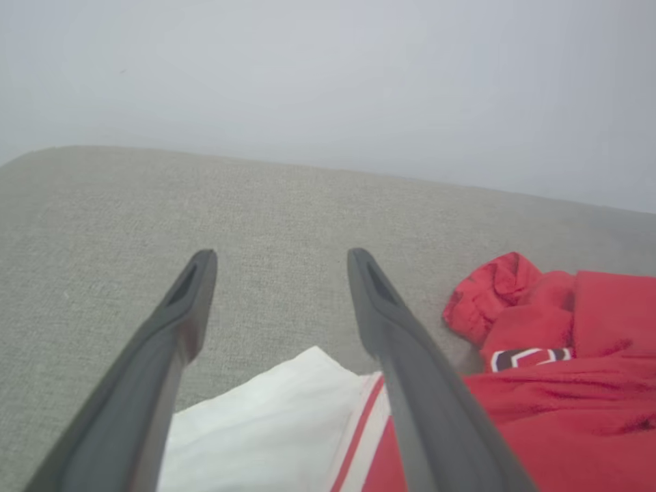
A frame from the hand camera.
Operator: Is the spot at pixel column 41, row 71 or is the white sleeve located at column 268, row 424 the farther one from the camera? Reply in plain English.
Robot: Checking the spot at pixel column 41, row 71 against the white sleeve located at column 268, row 424, the farther from the camera turns out to be the spot at pixel column 41, row 71.
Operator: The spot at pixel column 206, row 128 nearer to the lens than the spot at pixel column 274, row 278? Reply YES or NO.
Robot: NO
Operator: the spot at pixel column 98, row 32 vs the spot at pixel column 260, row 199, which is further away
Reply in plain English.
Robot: Depth comparison of the spot at pixel column 98, row 32 and the spot at pixel column 260, row 199: the farther is the spot at pixel column 98, row 32.
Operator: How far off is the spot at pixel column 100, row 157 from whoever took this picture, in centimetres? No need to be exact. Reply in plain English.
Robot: From the viewpoint of this photo, the spot at pixel column 100, row 157 is 38 centimetres away.
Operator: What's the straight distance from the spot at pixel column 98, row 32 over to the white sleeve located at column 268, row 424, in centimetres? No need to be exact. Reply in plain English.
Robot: As the crow flies, the spot at pixel column 98, row 32 to the white sleeve located at column 268, row 424 is 59 centimetres.
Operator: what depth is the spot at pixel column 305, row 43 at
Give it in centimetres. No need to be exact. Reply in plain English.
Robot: From the viewpoint of this photo, the spot at pixel column 305, row 43 is 48 centimetres away.
